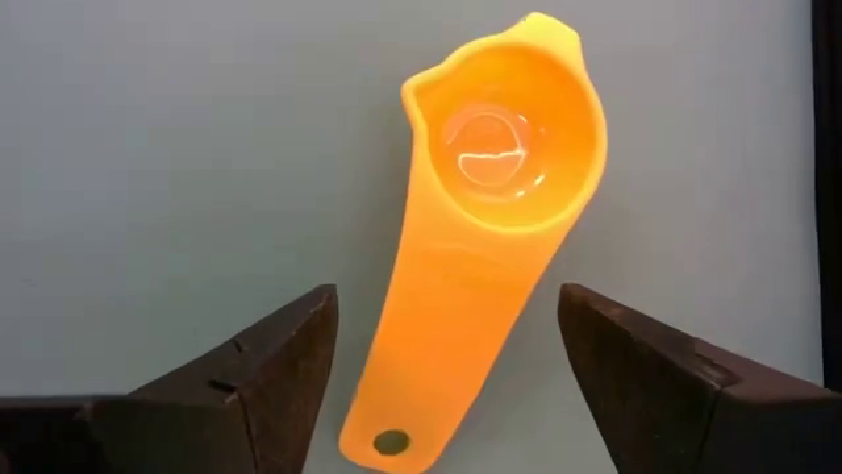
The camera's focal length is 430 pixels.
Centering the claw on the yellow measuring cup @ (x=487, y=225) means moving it 0.5 cm right and 2.5 cm up.
